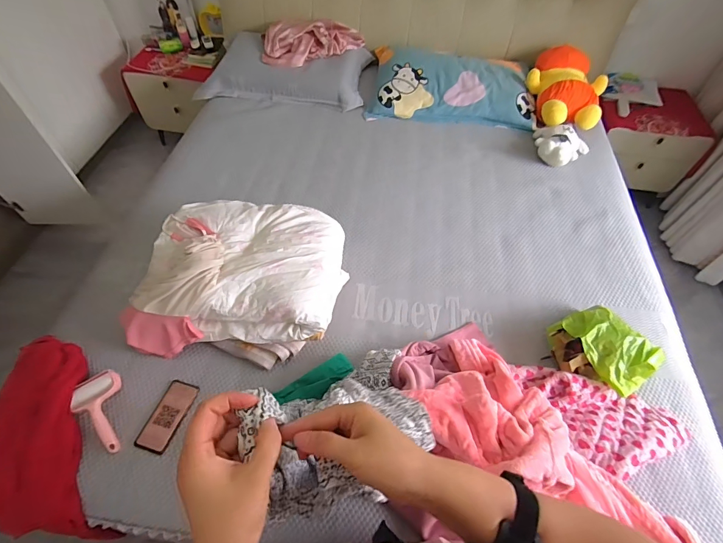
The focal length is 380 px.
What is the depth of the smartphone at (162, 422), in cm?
89.1
